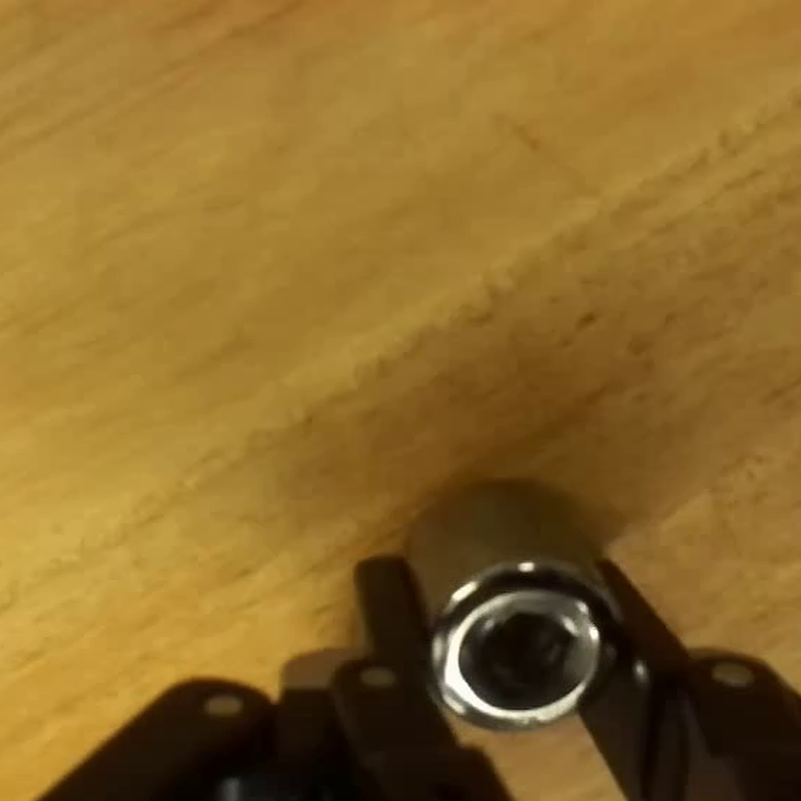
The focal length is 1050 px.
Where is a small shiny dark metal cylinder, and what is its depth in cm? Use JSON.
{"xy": [505, 552], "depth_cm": 14.6}
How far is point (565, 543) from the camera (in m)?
0.15
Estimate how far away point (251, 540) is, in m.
0.17
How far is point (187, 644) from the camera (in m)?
0.18
